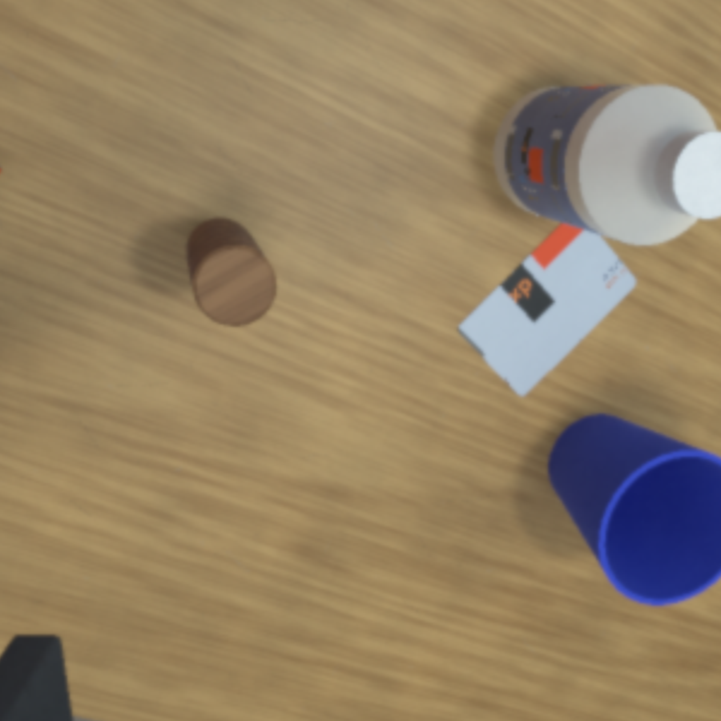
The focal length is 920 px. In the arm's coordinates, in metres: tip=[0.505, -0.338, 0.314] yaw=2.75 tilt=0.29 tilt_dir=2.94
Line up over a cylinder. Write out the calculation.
Cylinder: pixel (229, 272)
Where the gripper would land: (242, 283)
Error right in the picture ≈ -0.005 m
Error up in the picture ≈ 0.004 m
Picture right, in the arm's axes = (cos(yaw), sin(yaw)) = (cos(2.75), sin(2.75)) = (-0.924, 0.382)
Picture up, in the arm's axes = (-sin(yaw), cos(yaw)) = (-0.382, -0.924)
Move = error right · picture right + error up · picture up = -0.005 · (-0.924, 0.382) + 0.004 · (-0.382, -0.924) = (0.003, -0.006) m
Goal = tip + move = (0.505, -0.338) + (0.003, -0.006) = (0.508, -0.344) m
Distance to move = √(0.003² + (-0.006)²) = 0.007 m
Lined up to begin with (within 0.02 m)? 0.007 < 0.02, so yes
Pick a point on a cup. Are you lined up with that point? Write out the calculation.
Cup: pixel (657, 515)
Where the gripper would land: (242, 283)
Error right in the picture ≈ 0.212 m
Error up in the picture ≈ -0.144 m
Picture right, in the arm's axes = (cos(yaw), sin(yaw)) = (cos(2.75), sin(2.75)) = (-0.924, 0.382)
Picture up, in the arm's axes = (-sin(yaw), cos(yaw)) = (-0.382, -0.924)
Move = error right · picture right + error up · picture up = 0.212 · (-0.924, 0.382) + (-0.144) · (-0.382, -0.924) = (-0.141, 0.214) m
Goal = tip + move = (0.505, -0.338) + (-0.141, 0.214) = (0.364, -0.124) m
Distance to move = √((-0.141)² + 0.214²) = 0.256 m
Lined up (within 0.02 m)? 0.256 ≥ 0.02, so no
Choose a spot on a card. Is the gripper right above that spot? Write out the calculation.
Card: pixel (546, 306)
Where the gripper would land: (242, 283)
Error right in the picture ≈ 0.159 m
Error up in the picture ≈ -0.036 m
Picture right, in the arm's axes = (cos(yaw), sin(yaw)) = (cos(2.75), sin(2.75)) = (-0.924, 0.382)
Picture up, in the arm's axes = (-sin(yaw), cos(yaw)) = (-0.382, -0.924)
Move = error right · picture right + error up · picture up = 0.159 · (-0.924, 0.382) + (-0.036) · (-0.382, -0.924) = (-0.133, 0.094) m
Goal = tip + move = (0.505, -0.338) + (-0.133, 0.094) = (0.372, -0.244) m
Distance to move = √((-0.133)² + 0.094²) = 0.163 m
Lined up (within 0.02 m)? 0.163 ≥ 0.02, so no
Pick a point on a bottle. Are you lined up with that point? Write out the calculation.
Bottle: pixel (618, 159)
Where the gripper would land: (242, 283)
Error right in the picture ≈ 0.137 m
Error up in the picture ≈ 0.045 m
Picture right, in the arm's axes = (cos(yaw), sin(yaw)) = (cos(2.75), sin(2.75)) = (-0.924, 0.382)
Picture up, in the arm's axes = (-sin(yaw), cos(yaw)) = (-0.382, -0.924)
Move = error right · picture right + error up · picture up = 0.137 · (-0.924, 0.382) + 0.045 · (-0.382, -0.924) = (-0.144, 0.011) m
Goal = tip + move = (0.505, -0.338) + (-0.144, 0.011) = (0.361, -0.327) m
Distance to move = √((-0.144)² + 0.011²) = 0.144 m
Lined up (within 0.02 m)? 0.144 ≥ 0.02, so no
